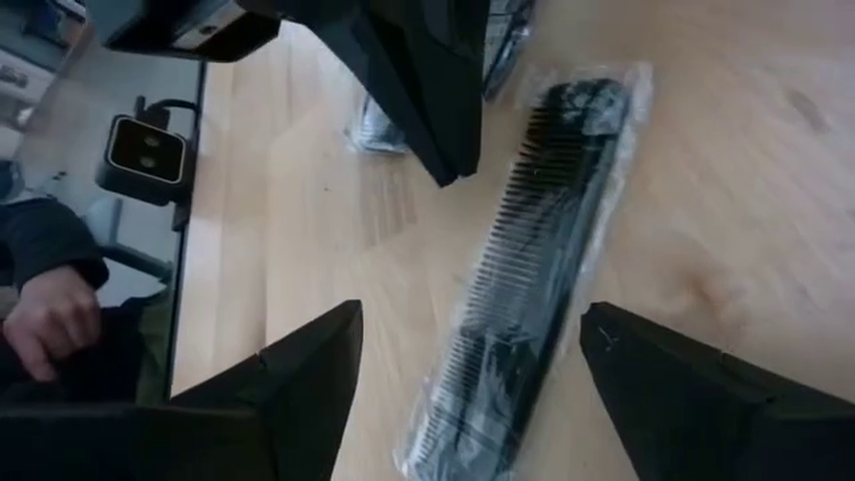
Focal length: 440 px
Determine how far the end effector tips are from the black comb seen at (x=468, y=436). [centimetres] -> 3
